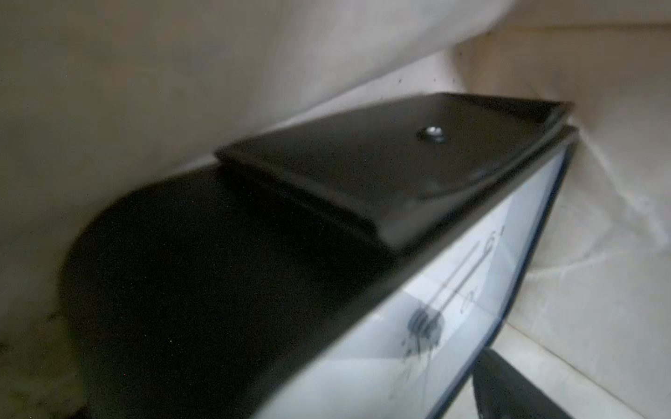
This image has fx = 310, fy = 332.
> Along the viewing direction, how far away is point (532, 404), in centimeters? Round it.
8 cm
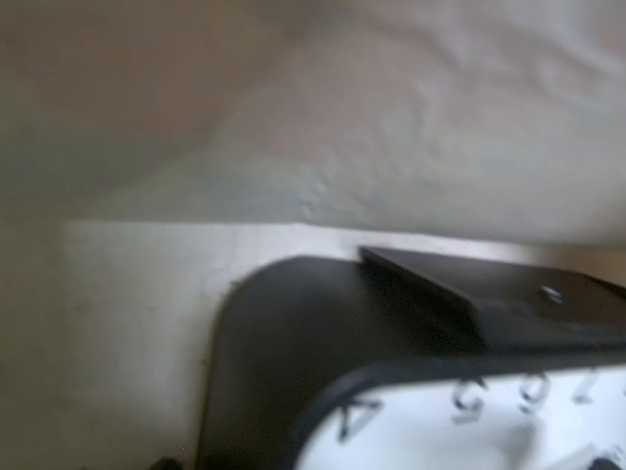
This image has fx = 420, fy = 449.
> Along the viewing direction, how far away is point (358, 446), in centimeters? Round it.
8 cm
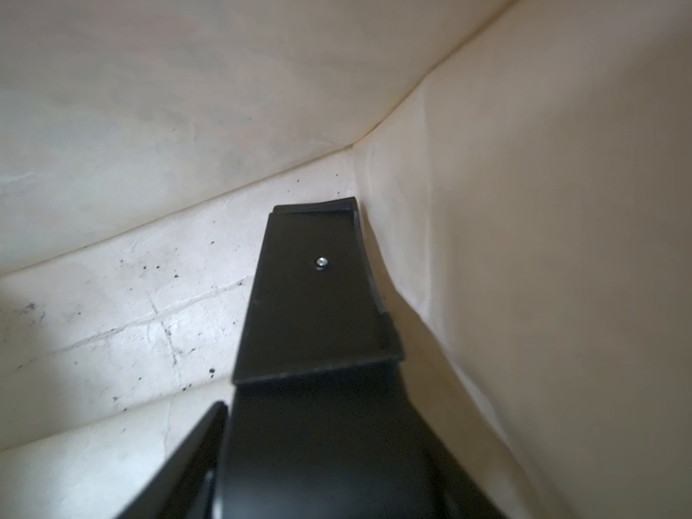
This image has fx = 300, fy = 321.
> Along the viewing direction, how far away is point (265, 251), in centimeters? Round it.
12 cm
